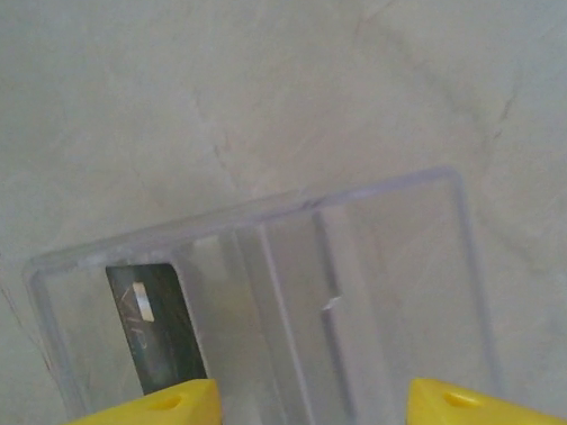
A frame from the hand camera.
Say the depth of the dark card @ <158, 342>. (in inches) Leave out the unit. 5.2
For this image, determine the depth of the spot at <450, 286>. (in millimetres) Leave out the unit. 170
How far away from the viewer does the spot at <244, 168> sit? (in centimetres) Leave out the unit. 15.6
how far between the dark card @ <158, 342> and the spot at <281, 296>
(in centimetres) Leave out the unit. 4.6
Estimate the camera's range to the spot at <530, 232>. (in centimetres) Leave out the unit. 17.7
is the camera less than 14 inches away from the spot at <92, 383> yes
